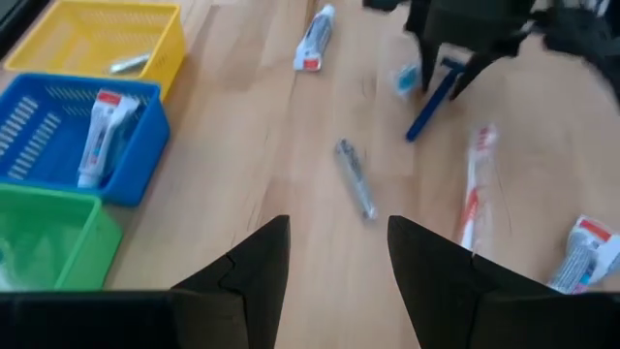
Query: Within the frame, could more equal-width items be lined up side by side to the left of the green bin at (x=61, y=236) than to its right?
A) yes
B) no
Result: B
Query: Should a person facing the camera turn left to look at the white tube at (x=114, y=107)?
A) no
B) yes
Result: A
